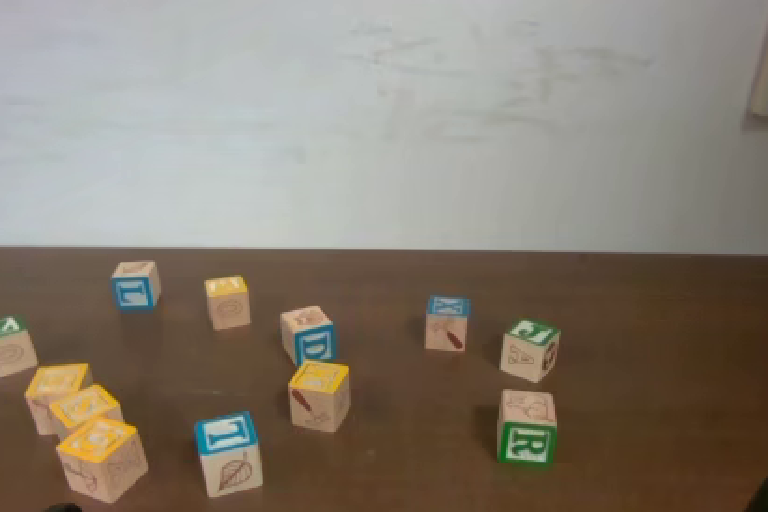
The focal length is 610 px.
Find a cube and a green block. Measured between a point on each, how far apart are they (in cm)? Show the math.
Cube: at (320, 385), depth ≈ 36.5 cm
Green block: at (527, 440), depth ≈ 34.2 cm
Difference in the image plane ≈ 12.3 cm
Depth difference = 36.5 − 34.2 = 2.3 cm
Distance = √(difference in the image plane² + depth difference²) = √(12.3² + 2.3²) = 12.5 cm
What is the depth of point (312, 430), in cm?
37.7
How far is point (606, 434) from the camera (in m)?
0.376
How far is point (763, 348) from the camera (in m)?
0.469
